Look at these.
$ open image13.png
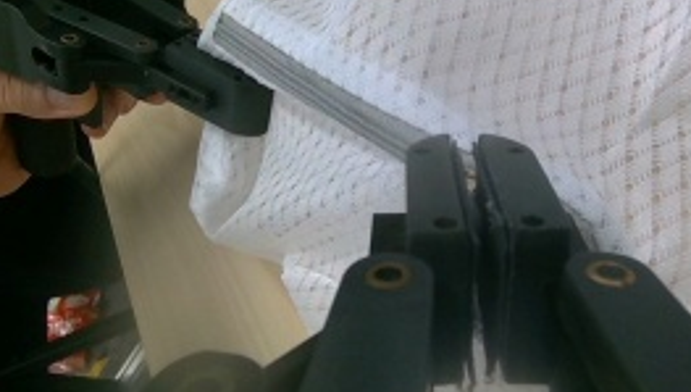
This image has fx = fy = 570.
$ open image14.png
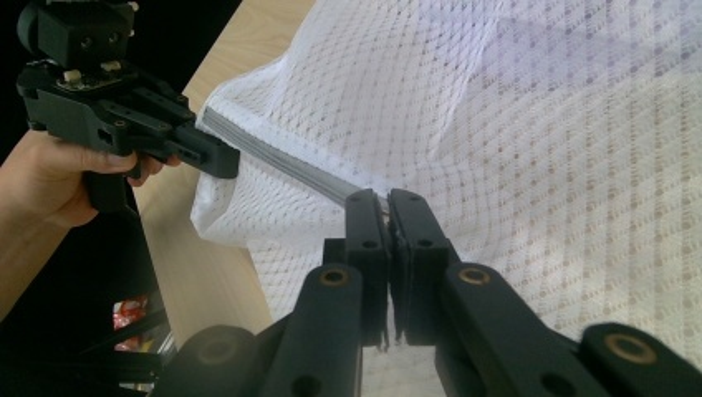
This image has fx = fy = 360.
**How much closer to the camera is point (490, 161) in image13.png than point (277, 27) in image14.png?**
25.4 centimetres.

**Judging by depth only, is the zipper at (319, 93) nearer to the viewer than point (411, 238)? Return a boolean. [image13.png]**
False

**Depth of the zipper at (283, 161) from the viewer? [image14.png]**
About 16.6 centimetres.

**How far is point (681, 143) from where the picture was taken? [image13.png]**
About 12.6 centimetres.

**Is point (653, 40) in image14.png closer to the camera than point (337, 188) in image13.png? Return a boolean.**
True

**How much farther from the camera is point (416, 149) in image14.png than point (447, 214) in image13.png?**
8.9 centimetres.

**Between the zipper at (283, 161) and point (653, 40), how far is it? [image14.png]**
About 14.1 centimetres.

